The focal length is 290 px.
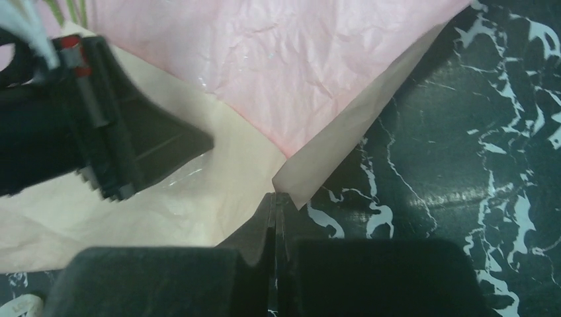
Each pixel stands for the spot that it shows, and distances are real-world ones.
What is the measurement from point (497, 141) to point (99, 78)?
248 millimetres

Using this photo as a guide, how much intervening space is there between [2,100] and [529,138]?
0.302 metres

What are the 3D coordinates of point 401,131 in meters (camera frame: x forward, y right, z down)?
(0.206, 0.086, -0.021)

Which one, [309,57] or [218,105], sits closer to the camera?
[309,57]

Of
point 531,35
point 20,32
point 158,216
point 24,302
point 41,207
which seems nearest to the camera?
point 20,32

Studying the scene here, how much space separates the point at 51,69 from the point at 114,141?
48 millimetres

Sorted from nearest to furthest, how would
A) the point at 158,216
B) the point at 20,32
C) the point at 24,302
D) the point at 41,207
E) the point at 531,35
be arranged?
1. the point at 20,32
2. the point at 531,35
3. the point at 158,216
4. the point at 41,207
5. the point at 24,302

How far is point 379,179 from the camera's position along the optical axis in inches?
8.44

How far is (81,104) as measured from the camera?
0.507 feet

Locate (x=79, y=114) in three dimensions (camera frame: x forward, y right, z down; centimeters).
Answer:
(15.4, -10.9, -2.6)

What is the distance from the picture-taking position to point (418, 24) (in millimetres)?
194

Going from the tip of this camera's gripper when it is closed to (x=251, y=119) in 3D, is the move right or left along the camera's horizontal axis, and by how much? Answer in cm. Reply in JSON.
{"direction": "left", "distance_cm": 2.3}

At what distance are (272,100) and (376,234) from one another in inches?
5.24

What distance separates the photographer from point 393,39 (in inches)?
7.90

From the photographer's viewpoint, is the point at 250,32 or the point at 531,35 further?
the point at 250,32

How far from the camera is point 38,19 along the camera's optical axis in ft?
0.445

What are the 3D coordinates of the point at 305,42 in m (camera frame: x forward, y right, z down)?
(0.222, 0.019, -0.092)

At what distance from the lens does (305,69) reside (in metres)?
0.223

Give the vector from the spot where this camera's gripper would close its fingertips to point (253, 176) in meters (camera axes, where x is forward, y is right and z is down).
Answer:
(0.088, -0.021, -0.007)

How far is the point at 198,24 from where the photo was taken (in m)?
0.254

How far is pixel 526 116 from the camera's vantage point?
0.585 feet

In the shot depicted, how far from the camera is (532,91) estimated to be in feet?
0.578

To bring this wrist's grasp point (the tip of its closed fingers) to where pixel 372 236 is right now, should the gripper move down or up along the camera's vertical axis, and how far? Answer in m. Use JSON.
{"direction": "down", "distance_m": 0.040}

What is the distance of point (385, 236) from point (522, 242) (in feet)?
0.280

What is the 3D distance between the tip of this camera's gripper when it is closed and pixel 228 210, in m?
0.113

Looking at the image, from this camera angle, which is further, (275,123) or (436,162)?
(275,123)

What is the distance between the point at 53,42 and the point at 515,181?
28.0 centimetres
